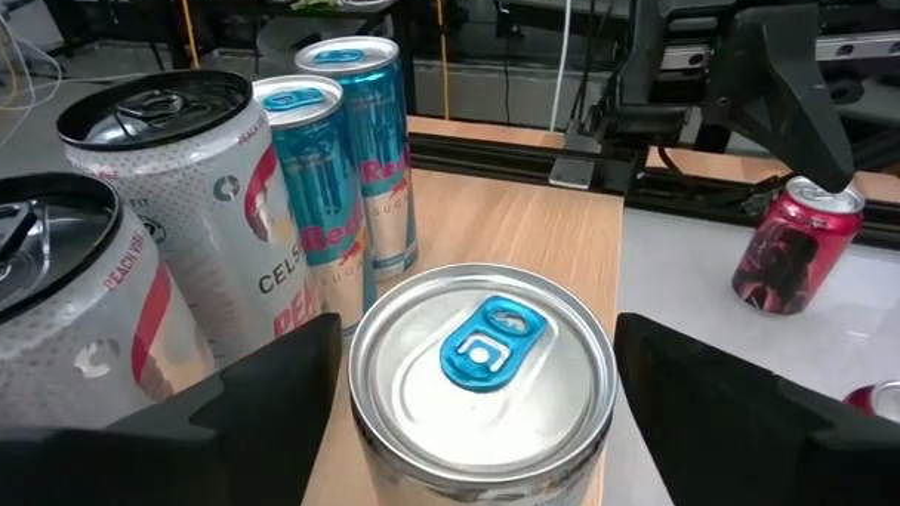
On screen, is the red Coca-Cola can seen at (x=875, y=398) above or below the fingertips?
Below
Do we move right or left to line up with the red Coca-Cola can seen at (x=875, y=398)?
right
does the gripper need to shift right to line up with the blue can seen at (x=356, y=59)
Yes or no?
No
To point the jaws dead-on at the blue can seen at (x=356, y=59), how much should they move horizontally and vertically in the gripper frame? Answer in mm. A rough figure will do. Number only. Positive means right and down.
-46, -62
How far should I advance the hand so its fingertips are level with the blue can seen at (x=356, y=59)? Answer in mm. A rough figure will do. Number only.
147
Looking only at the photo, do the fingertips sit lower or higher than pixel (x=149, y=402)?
Higher
